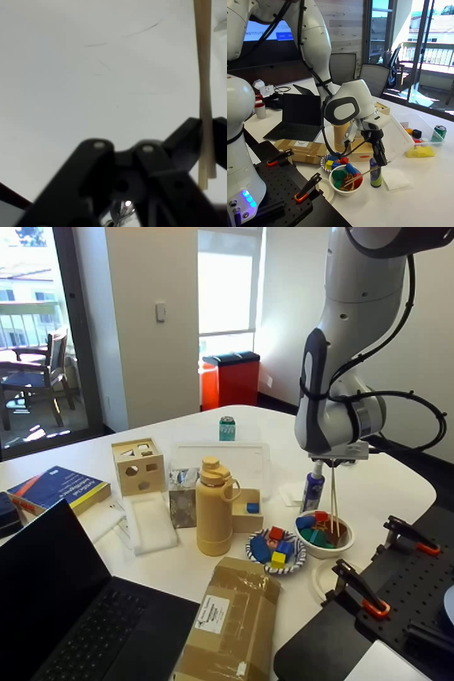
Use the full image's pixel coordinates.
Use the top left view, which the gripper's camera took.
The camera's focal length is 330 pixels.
Depth of the surface at (23, 71) from the viewer? No need to be exact.
393 mm
what depth is the surface at (155, 52) at
No need to be exact.
335 mm
Between the surface at (103, 121) and the surface at (155, 52), how far is it? No need to be exact.
134 mm
